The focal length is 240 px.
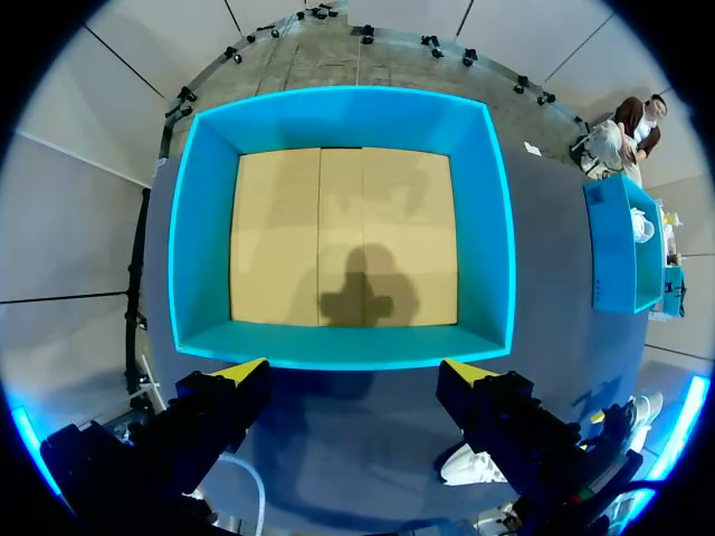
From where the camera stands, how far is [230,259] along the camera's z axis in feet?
1.113

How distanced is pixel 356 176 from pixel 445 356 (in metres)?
0.276

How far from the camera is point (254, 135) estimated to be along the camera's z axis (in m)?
0.285

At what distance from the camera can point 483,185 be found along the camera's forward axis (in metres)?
0.247

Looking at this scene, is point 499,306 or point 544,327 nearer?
point 499,306

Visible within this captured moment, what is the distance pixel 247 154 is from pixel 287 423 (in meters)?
0.473

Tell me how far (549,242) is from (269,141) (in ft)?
1.756

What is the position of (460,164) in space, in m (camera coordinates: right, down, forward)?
(0.157, -0.163, 0.301)

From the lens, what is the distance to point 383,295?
0.341 meters

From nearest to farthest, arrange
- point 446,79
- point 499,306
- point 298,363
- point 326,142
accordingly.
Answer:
point 298,363 → point 499,306 → point 326,142 → point 446,79

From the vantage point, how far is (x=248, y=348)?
0.740 feet

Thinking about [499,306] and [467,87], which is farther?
[467,87]

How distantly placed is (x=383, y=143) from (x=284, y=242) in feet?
0.711

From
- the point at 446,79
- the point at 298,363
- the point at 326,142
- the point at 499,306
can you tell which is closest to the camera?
the point at 298,363

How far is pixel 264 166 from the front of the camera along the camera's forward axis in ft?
1.108

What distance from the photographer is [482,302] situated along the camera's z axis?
26.9 cm

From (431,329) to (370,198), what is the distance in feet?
0.695

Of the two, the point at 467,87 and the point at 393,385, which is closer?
the point at 393,385

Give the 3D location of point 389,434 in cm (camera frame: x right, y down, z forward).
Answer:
(6.0, 28.5, 34.5)

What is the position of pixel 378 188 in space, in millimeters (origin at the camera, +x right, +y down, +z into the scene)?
(34, -129, 339)

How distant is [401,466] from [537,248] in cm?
49.7

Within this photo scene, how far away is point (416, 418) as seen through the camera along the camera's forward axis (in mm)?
345

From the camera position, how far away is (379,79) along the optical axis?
3.710 feet
